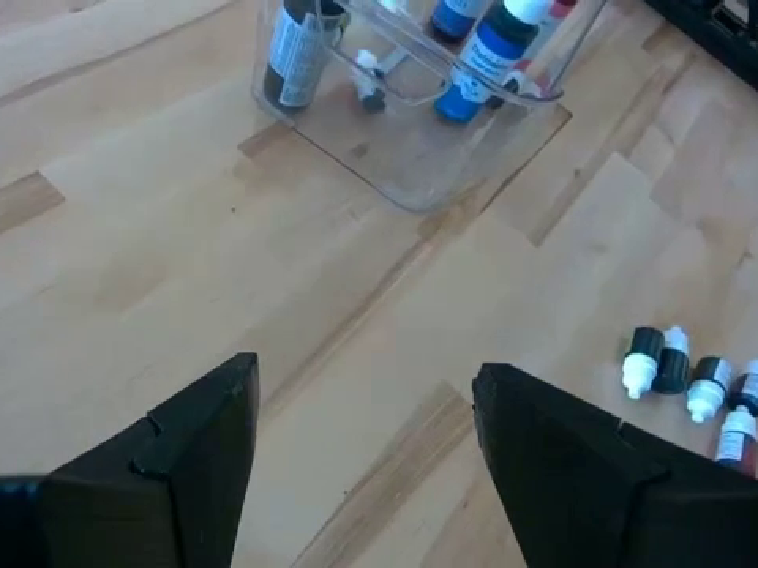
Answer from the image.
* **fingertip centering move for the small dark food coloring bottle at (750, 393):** Right by 0.25m; down by 0.11m.
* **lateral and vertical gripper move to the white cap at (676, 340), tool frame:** Right by 0.21m; down by 0.08m.
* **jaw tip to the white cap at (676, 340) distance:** 0.30m.
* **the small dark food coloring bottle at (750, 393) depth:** 0.31m.
